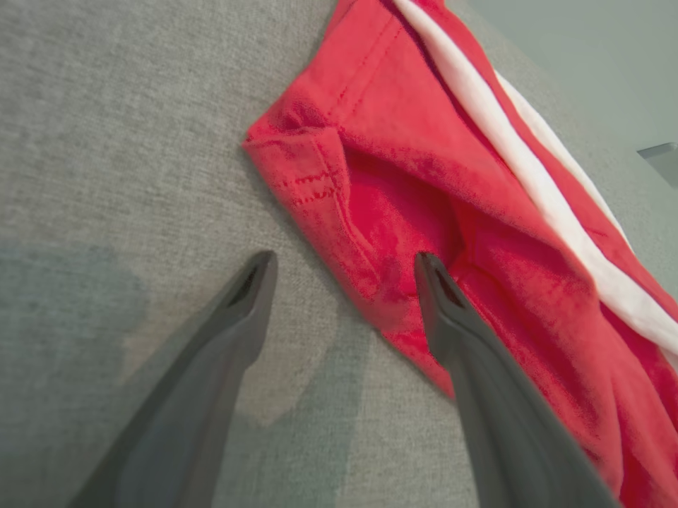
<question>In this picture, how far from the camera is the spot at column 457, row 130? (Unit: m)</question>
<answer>Somewhere near 0.130 m.</answer>
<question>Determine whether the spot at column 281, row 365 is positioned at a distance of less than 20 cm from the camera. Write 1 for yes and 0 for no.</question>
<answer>1</answer>
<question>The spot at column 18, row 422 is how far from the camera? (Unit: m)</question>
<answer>Estimated at 0.064 m.</answer>
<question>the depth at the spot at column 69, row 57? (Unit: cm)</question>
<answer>Maybe 7.4 cm.</answer>
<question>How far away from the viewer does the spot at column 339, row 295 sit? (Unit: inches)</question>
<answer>Maybe 4.2 in.</answer>
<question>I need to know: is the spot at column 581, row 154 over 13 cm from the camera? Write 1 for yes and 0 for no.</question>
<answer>1</answer>
